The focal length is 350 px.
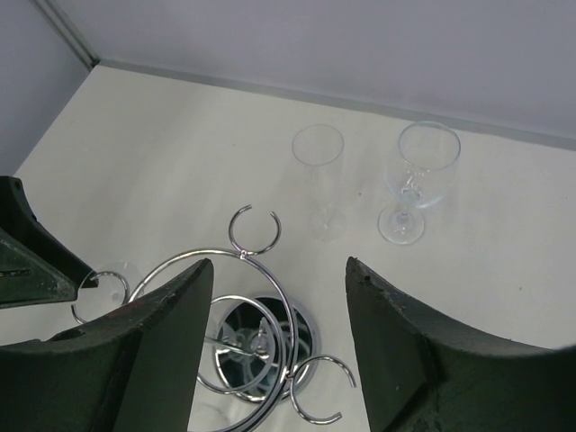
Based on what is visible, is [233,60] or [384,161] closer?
[384,161]

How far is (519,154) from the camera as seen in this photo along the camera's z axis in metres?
0.556

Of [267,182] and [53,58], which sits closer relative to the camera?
[267,182]

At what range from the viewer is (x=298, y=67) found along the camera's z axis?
0.640 metres

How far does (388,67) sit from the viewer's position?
57.3 cm

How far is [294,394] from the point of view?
443mm

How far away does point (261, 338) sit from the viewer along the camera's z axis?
18.47 inches

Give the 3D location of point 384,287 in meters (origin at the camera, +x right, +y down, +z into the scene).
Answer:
(0.030, 0.021, 0.110)

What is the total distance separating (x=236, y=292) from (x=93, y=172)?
14.97 inches

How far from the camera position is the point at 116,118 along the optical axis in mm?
719

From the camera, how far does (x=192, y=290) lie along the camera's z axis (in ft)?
0.369

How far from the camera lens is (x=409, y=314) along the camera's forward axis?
0.089m

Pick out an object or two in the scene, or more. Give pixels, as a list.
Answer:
- big hoop (180,270)

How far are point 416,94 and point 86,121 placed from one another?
65.3 cm

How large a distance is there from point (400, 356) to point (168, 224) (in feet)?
1.837

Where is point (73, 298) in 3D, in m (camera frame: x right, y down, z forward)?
(-0.164, 0.061, 0.267)

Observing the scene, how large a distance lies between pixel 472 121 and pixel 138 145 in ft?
2.008

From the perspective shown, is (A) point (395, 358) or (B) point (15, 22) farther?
(B) point (15, 22)
